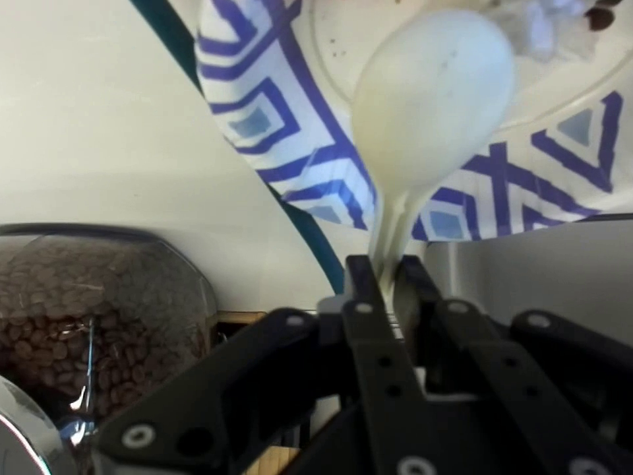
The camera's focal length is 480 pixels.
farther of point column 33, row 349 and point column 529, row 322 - Point column 33, row 349
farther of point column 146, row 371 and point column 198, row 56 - Point column 146, row 371
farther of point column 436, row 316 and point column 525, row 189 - Point column 525, row 189
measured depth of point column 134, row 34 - 16.2 cm
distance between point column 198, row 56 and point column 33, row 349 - 18.7 cm
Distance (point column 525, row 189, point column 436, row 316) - 7.6 cm
